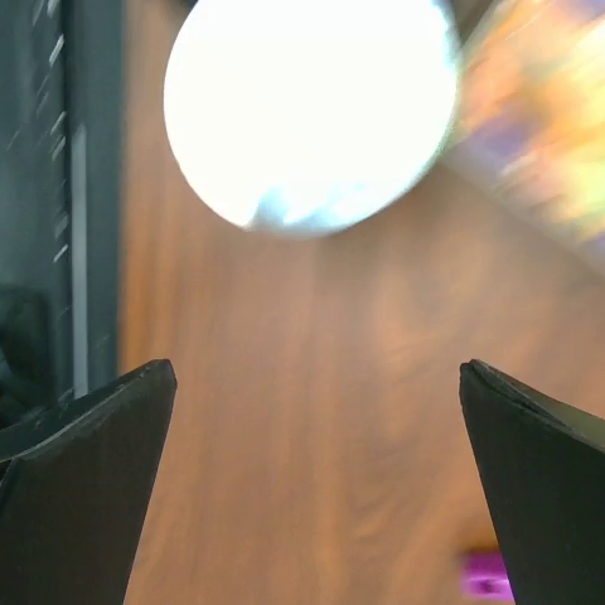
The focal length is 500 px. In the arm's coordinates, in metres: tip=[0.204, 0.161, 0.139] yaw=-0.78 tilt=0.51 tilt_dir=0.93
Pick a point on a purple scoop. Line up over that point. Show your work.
Purple scoop: at (487, 580)
Going straight down, the gripper lands at: (336, 255)
Gap right in the image ≈ 0.103 m
Gap up in the image ≈ -0.215 m
Image right, in the arm's axes = (cos(yaw), sin(yaw)) = (cos(-0.78), sin(-0.78)) = (0.711, -0.703)
Image up, in the arm's axes = (-sin(yaw), cos(yaw)) = (0.703, 0.711)
Move = gap right × image right + gap up × image up = 0.103 × (0.711, -0.703) + (-0.215) × (0.703, 0.711) = (-0.078, -0.225) m
Target = tip + move = (0.204, 0.161) + (-0.078, -0.225) = (0.126, -0.064) m
Length of the move = √((-0.078)² + (-0.225)²) = 0.238 m
Already lined up (within 0.02 m)? 0.238 ≥ 0.02, so no
